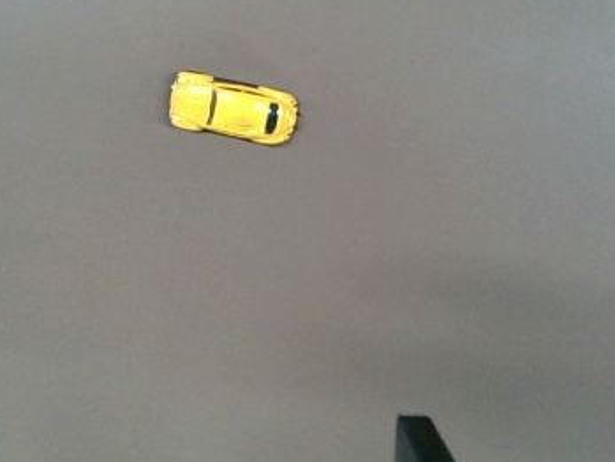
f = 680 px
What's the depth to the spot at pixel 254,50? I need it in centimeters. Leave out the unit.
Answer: 57.0
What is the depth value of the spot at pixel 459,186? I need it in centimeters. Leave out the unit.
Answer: 60.4
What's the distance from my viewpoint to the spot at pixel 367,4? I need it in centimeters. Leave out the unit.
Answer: 56.3
